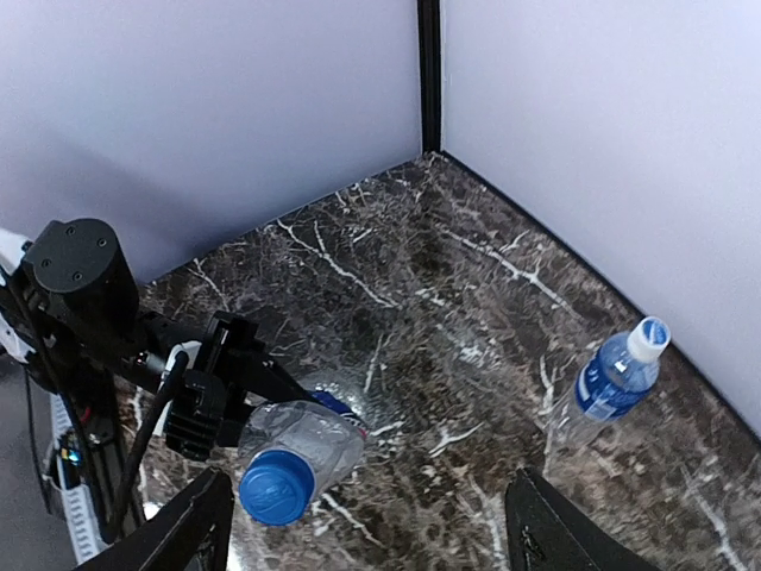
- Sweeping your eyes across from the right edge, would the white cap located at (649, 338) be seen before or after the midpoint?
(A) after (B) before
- (B)
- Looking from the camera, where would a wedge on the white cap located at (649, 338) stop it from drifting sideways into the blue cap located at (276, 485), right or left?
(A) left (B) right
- (A)
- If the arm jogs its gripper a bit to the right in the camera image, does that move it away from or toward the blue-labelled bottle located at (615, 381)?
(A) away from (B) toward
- (B)
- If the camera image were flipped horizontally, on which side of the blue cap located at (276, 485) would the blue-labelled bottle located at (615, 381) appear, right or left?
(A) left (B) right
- (A)
